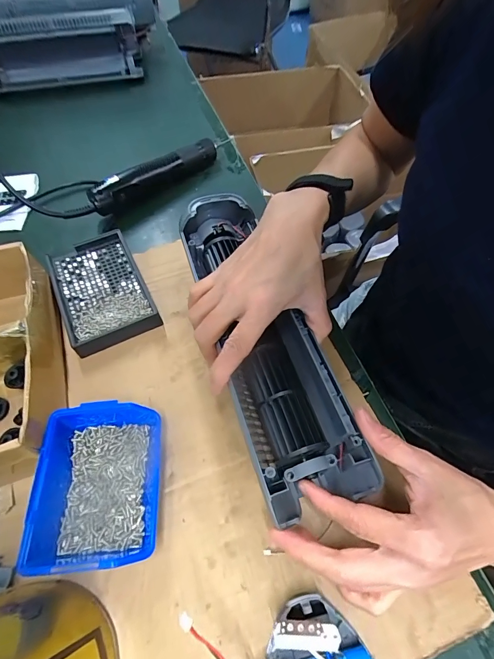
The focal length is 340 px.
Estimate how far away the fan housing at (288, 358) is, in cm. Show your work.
Edge pixels: (192, 200), (299, 522)
True size ≈ 31.3 cm
Apparent size = √((299 - 192)² + (522 - 200)²) = 339 px
Depth = focal length × true size / apparent size = 340 × 31.3 / 339 = 31.4 cm
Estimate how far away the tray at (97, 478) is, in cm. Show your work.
Edge pixels: (88, 403), (88, 572)
True size ≈ 13.1 cm
Apparent size = 572 - 403 = 169 px
Depth = focal length × true size / apparent size = 340 × 13.1 / 169 = 26.4 cm
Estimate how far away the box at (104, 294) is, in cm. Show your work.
Edge pixels: (79, 244), (120, 343)
True size ≈ 12.0 cm
Apparent size = √((120 - 79)² + (343 - 244)²) = 107 px
Depth = focal length × true size / apparent size = 340 × 12.0 / 107 = 38.1 cm
